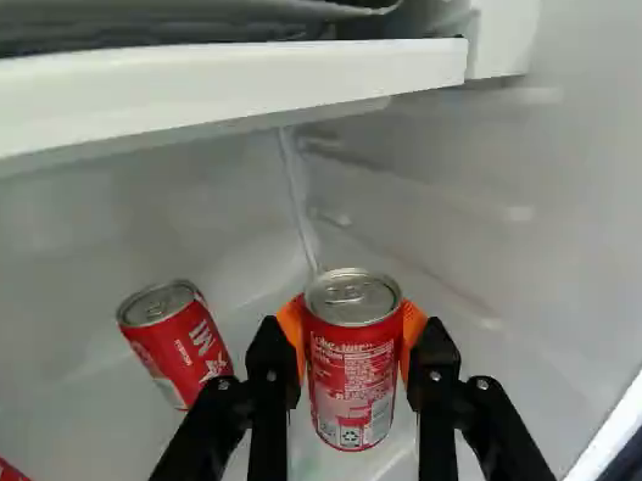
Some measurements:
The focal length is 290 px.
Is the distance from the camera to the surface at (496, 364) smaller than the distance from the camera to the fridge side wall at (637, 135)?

Nope.

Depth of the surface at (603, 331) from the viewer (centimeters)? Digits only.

13.7

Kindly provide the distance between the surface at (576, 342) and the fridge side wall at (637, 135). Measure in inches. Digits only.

4.6

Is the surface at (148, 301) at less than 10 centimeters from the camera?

Nope.

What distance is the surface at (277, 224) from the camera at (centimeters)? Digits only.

40.9

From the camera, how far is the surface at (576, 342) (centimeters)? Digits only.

15.1

